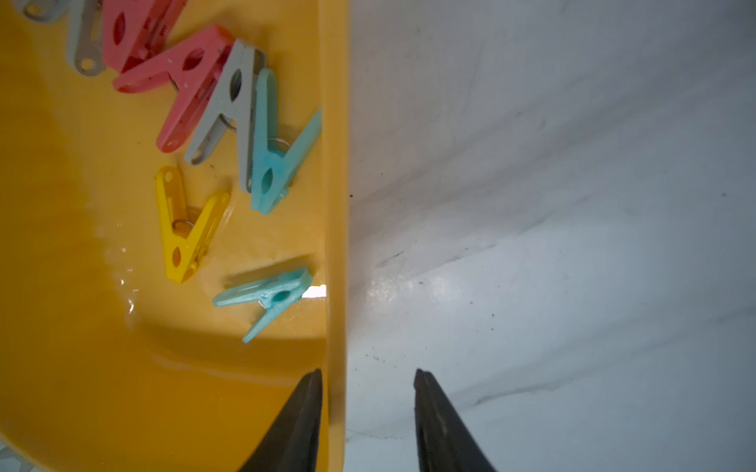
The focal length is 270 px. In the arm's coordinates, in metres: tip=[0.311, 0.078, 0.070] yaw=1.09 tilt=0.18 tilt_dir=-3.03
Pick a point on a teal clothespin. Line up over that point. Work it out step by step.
Teal clothespin: at (279, 290)
Spot straight below the gripper: (381, 299)
Error right in the picture ≈ -0.053 m
Error up in the picture ≈ 0.010 m
Picture right, in the arm's axes = (cos(yaw), sin(yaw)) = (cos(1.09), sin(1.09)) = (0.462, 0.887)
Picture up, in the arm's axes = (-sin(yaw), cos(yaw)) = (-0.887, 0.462)
Move = error right × picture right + error up × picture up = -0.053 × (0.462, 0.887) + 0.010 × (-0.887, 0.462) = (-0.033, -0.042) m
Goal = tip + move = (0.311, 0.078) + (-0.033, -0.042) = (0.278, 0.036) m
Distance to move = √((-0.033)² + (-0.042)²) = 0.053 m
Lined up already (within 0.02 m)? 0.053 ≥ 0.02, so no
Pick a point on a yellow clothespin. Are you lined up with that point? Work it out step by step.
Yellow clothespin: at (187, 236)
Spot straight below the gripper: (381, 299)
Error right in the picture ≈ -0.096 m
Error up in the picture ≈ 0.037 m
Picture right, in the arm's axes = (cos(yaw), sin(yaw)) = (cos(1.09), sin(1.09)) = (0.462, 0.887)
Picture up, in the arm's axes = (-sin(yaw), cos(yaw)) = (-0.887, 0.462)
Move = error right × picture right + error up × picture up = -0.096 × (0.462, 0.887) + 0.037 × (-0.887, 0.462) = (-0.077, -0.068) m
Goal = tip + move = (0.311, 0.078) + (-0.077, -0.068) = (0.234, 0.010) m
Distance to move = √((-0.077)² + (-0.068)²) = 0.103 m
Lined up (within 0.02 m)? 0.103 ≥ 0.02, so no
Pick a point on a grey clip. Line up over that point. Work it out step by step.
Grey clip: at (232, 99)
Spot straight below the gripper: (381, 299)
Error right in the picture ≈ -0.060 m
Error up in the picture ≈ 0.094 m
Picture right, in the arm's axes = (cos(yaw), sin(yaw)) = (cos(1.09), sin(1.09)) = (0.462, 0.887)
Picture up, in the arm's axes = (-sin(yaw), cos(yaw)) = (-0.887, 0.462)
Move = error right × picture right + error up × picture up = -0.060 × (0.462, 0.887) + 0.094 × (-0.887, 0.462) = (-0.111, -0.010) m
Goal = tip + move = (0.311, 0.078) + (-0.111, -0.010) = (0.200, 0.068) m
Distance to move = √((-0.111)² + (-0.010)²) = 0.111 m
Lined up already (within 0.02 m)? 0.111 ≥ 0.02, so no
